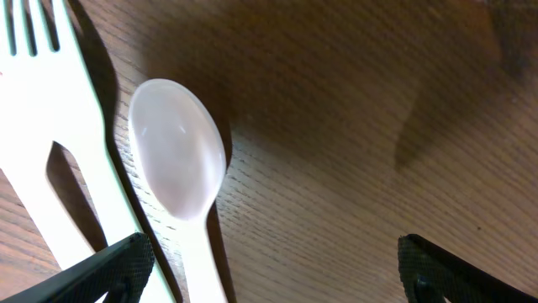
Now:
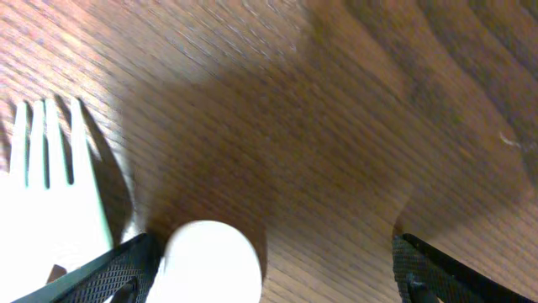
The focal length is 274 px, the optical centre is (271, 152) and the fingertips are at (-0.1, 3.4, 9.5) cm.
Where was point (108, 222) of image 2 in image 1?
[98, 98]
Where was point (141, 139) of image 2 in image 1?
[122, 11]
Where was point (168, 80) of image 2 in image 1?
out of view
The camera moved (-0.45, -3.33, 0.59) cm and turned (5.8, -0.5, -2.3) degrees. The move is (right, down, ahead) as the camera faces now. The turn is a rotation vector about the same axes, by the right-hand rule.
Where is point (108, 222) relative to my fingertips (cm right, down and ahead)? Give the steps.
Match in image 1: (98, 98)
Lens distortion: small
With the camera's turn undone = (98, 98) rotated by (-5.8, 0.5, 2.3) degrees = (106, 120)
Shift in y = 120 - 222 = -102 px
Pixels from centre = 120 - 152 = -32 px
Depth = (focal length * move down - pixels from centre * move ahead) / shift = (274 * (-3.33) - (-32) * 0.59) / (-102) = (-912.42 - (-18.88)) / (-102) = -893.54 / (-102) = 8.8 cm
Right of the camera = (x - centre x) * depth / focal length = (108 - 271) * 8.8 / 274 = -5.2 cm
Down from the camera = (y - centre y) * depth / focal length = (222 - 152) * 8.8 / 274 = 2.2 cm
Offset = (right, down, depth) - fingertips = (-5.2, 2.2, 8.8) - (-0.1, 3.4, 9.5) = (-5.1, -1.2, -0.7) cm
Between the fingers? no
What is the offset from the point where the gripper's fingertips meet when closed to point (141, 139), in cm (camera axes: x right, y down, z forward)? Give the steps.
Match in image 1: (122, 11)
Lens distortion: small
With the camera's turn undone = (122, 11) rotated by (-5.8, 0.5, 2.3) degrees = (137, 40)
Shift in y = 40 - 139 = -99 px
Pixels from centre = 40 - 152 = -112 px
Depth = (focal length * move down - pixels from centre * move ahead) / shift = (274 * (-3.33) - (-112) * 0.59) / (-99) = (-912.42 - (-66.08)) / (-99) = -846.34 / (-99) = 8.5 cm
Right of the camera = (x - centre x) * depth / focal length = (141 - 271) * 8.5 / 274 = -4.0 cm
Down from the camera = (y - centre y) * depth / focal length = (139 - 152) * 8.5 / 274 = -0.4 cm
Offset = (right, down, depth) - fingertips = (-4.0, -0.4, 8.5) - (-0.1, 3.4, 9.5) = (-3.9, -3.8, -1.0) cm
Between the fingers? no
